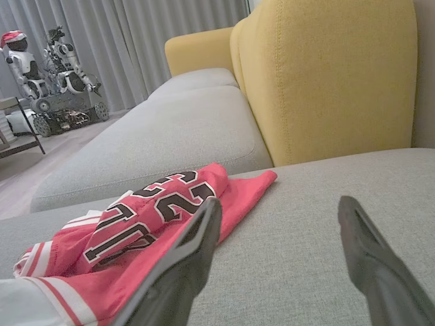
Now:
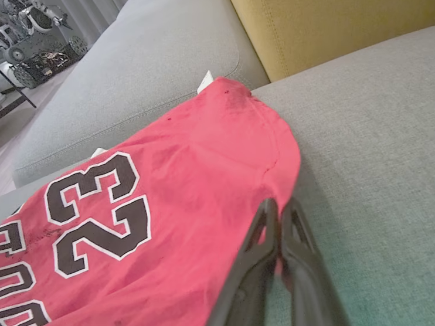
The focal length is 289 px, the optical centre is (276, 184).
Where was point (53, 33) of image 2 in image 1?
[82, 95]
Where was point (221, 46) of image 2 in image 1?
[241, 135]
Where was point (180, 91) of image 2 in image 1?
[203, 161]
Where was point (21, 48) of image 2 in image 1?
[49, 102]
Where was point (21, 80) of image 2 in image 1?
[38, 127]
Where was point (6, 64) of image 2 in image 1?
[29, 111]
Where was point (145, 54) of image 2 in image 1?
[176, 129]
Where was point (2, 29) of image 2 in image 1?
[37, 82]
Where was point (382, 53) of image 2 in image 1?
[363, 159]
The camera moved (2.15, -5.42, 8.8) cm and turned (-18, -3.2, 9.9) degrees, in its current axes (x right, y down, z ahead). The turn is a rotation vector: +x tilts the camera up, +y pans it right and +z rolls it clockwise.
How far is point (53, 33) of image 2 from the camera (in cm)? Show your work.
In image 1: (82, 95)
Lens distortion: too large to triangulate
Depth: about 262.8 cm
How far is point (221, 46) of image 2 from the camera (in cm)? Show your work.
In image 1: (241, 135)
Lens distortion: small
With the camera's turn undone = (241, 135) rotated by (18, 3.2, -9.9) degrees = (237, 40)
Shift in x = 237 - 221 = 16 px
Pixels from centre = 237 - 276 = -39 px
Depth = (focal length * move right - pixels from centre * move ahead) / shift = (289 * 2.15 - (-39) * 8.8) / 16 = (621.35 - (-343.2)) / 16 = 964.55 / 16 = 60.3 cm
